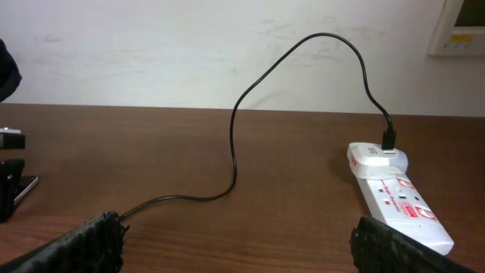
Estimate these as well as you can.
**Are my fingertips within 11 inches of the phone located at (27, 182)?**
no

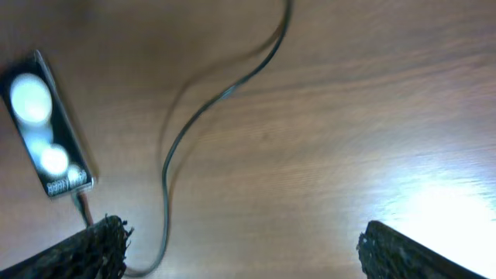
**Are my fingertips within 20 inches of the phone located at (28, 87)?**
yes

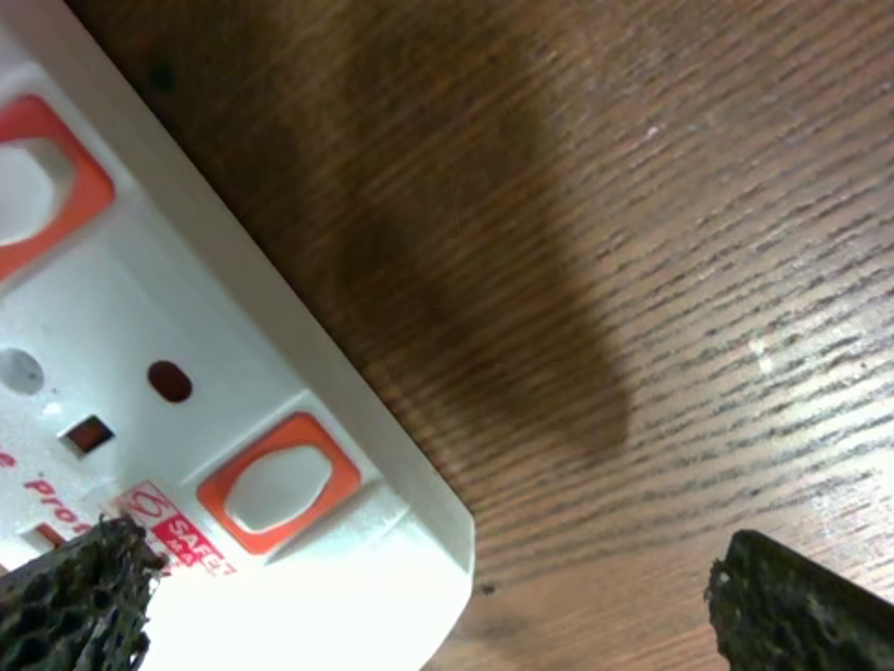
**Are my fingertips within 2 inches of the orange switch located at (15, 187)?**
no

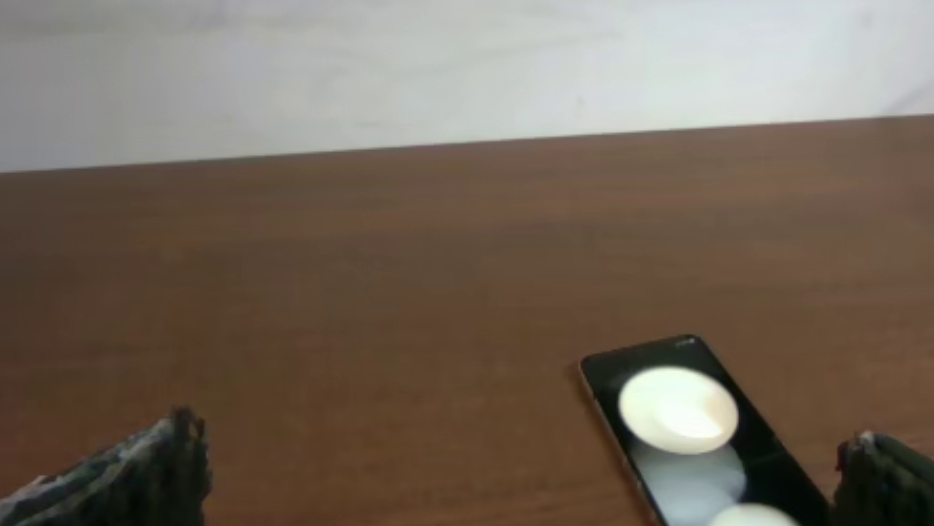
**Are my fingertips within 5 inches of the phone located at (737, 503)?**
no

